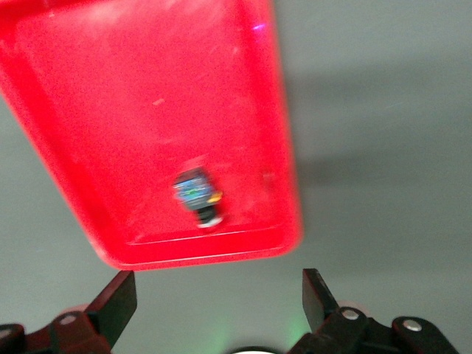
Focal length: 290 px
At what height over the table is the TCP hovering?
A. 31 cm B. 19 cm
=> B.
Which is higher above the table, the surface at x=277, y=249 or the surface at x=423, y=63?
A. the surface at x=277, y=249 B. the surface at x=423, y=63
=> A.
